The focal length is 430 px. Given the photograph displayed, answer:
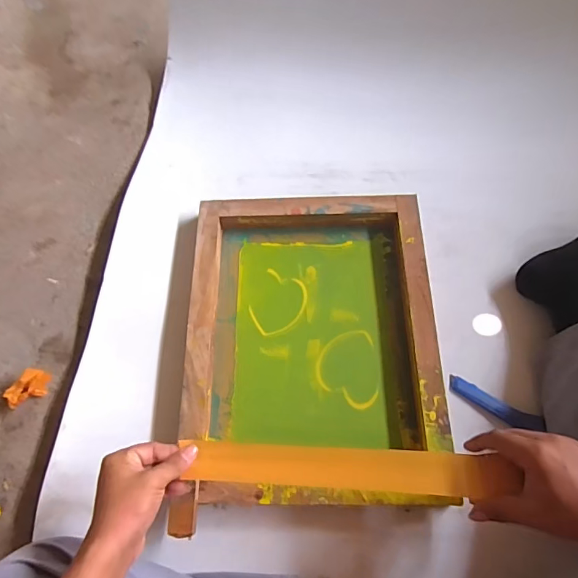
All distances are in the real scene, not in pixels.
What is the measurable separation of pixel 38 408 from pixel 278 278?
0.43 meters

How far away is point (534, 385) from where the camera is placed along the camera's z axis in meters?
0.62

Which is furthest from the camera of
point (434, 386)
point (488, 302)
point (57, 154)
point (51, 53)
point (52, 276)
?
point (51, 53)

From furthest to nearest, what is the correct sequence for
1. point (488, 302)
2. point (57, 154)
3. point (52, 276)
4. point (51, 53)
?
point (51, 53) → point (57, 154) → point (52, 276) → point (488, 302)

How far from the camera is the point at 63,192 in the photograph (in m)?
0.86

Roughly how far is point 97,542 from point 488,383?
0.54 m

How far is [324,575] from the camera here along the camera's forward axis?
564 millimetres

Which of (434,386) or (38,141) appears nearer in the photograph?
(434,386)

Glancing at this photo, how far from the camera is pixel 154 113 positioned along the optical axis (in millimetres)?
906

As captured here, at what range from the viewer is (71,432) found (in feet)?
2.08

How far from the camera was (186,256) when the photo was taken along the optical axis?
0.73 meters

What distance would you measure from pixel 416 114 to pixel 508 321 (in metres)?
0.50

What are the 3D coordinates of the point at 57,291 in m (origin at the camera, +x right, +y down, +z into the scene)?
(-0.412, 0.004, 0.775)

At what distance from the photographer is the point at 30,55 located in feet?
3.32

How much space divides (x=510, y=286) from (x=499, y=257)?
0.05 m

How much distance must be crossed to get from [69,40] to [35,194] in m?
0.44

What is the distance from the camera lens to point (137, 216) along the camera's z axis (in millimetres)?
777

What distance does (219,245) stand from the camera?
29.34 inches

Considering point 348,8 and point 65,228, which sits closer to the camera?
point 65,228

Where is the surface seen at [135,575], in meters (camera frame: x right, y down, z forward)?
(-0.171, 0.318, 0.482)

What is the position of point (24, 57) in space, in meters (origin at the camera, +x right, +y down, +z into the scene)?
(-0.615, -0.537, 1.009)

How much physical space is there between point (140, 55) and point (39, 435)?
830mm

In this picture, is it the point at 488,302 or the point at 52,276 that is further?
the point at 52,276
